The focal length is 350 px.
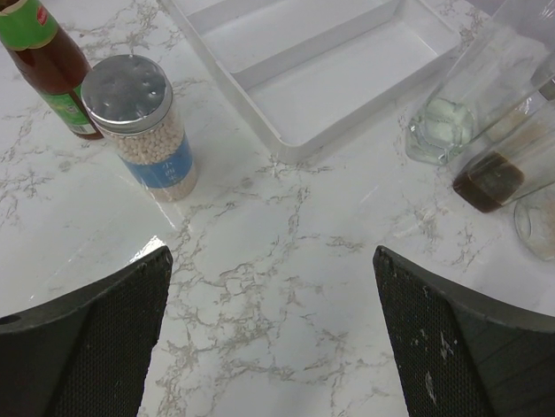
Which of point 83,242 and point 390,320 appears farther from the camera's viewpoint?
point 83,242

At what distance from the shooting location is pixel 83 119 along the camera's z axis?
0.338m

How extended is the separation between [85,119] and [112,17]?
18.2 cm

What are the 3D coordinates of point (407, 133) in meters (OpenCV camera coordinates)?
(0.154, -0.089, 0.409)

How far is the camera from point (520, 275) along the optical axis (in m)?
0.367

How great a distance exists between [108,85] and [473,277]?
0.378 m

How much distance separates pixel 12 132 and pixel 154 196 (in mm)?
178

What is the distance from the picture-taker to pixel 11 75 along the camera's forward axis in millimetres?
394

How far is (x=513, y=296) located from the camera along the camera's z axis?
1.177 feet

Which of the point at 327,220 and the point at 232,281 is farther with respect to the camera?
the point at 327,220

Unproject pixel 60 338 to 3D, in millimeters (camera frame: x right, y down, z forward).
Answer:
(-47, 28, 74)

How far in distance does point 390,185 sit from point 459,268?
0.113 m

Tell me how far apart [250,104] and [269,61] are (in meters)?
0.069

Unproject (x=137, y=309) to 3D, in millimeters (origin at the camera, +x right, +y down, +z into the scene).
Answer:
(-47, 34, 114)

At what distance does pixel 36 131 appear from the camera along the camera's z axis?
375 millimetres

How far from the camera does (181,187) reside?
340 mm

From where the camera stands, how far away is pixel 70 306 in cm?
8.6

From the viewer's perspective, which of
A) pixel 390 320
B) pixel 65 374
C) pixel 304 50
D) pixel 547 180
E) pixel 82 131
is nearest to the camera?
pixel 65 374

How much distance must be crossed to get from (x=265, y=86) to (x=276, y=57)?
36 mm

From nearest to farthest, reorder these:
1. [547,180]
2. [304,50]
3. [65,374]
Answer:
[65,374], [547,180], [304,50]

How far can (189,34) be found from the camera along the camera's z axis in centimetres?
41.0

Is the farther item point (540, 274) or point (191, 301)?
point (540, 274)

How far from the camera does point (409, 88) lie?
0.422 meters
